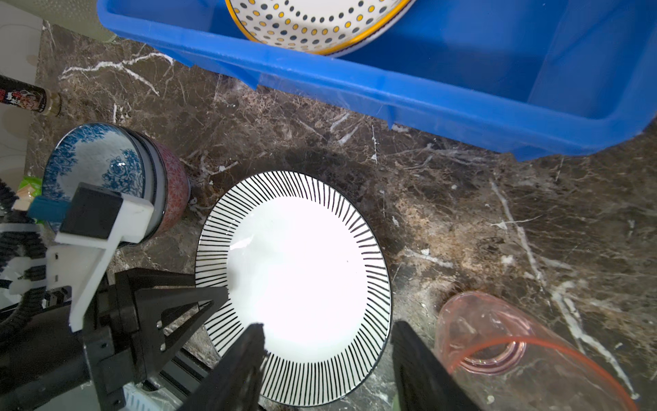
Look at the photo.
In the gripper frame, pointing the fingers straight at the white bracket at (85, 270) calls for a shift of 16.8 centimetres left and 2.4 centimetres down.
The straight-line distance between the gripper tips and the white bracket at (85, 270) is 18.1 centimetres.
